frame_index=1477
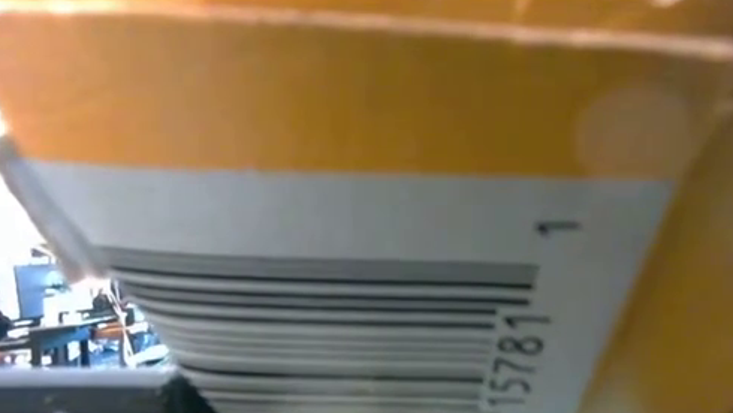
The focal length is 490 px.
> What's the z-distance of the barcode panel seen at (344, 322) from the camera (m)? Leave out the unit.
0.052
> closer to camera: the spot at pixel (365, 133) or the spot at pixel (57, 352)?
spot at pixel (365, 133)
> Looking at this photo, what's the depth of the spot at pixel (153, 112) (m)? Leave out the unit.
0.038
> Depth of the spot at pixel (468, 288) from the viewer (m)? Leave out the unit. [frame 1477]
0.048
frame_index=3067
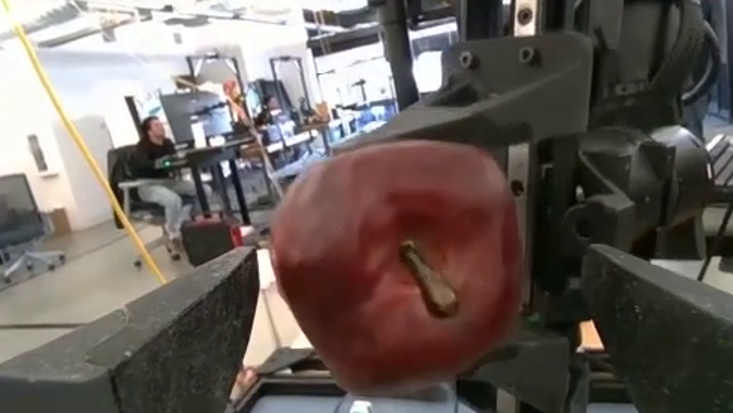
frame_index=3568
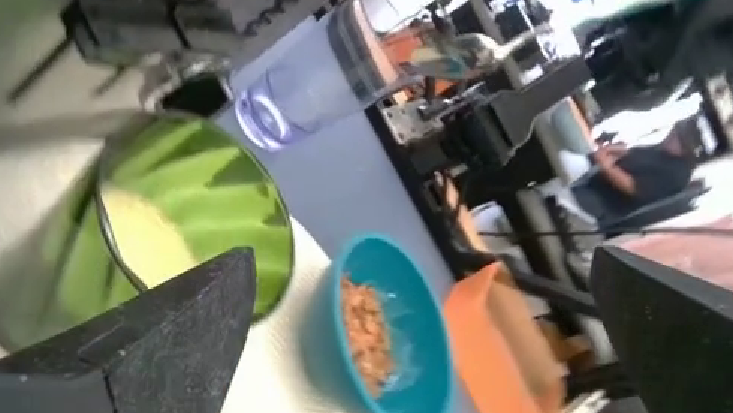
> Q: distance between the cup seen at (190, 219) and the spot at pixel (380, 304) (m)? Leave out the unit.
0.218
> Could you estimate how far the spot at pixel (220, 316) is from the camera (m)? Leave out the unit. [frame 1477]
0.053
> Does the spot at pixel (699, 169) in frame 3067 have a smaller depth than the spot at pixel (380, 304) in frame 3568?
Yes
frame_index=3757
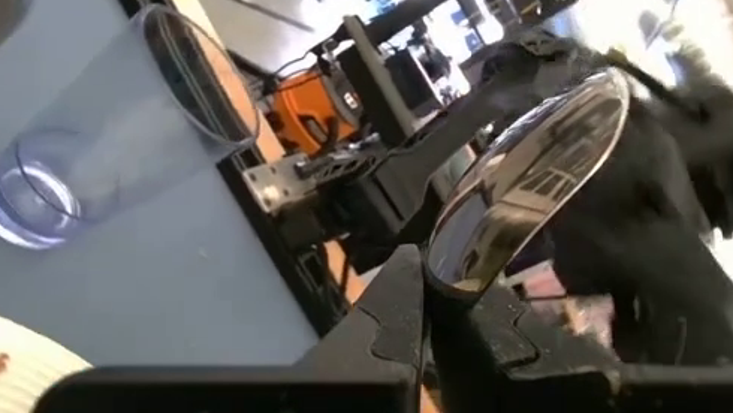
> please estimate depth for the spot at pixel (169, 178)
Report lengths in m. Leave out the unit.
0.274
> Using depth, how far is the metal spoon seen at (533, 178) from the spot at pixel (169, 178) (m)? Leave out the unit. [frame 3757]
0.239
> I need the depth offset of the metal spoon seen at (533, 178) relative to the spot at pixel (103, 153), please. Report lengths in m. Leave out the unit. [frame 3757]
-0.175
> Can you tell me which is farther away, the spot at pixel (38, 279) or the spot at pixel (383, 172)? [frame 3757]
spot at pixel (383, 172)
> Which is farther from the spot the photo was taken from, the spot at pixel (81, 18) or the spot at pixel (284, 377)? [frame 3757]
spot at pixel (81, 18)
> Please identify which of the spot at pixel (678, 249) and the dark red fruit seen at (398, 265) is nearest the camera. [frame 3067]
dark red fruit seen at (398, 265)
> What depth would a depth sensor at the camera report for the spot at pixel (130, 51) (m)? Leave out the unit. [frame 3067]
5.280
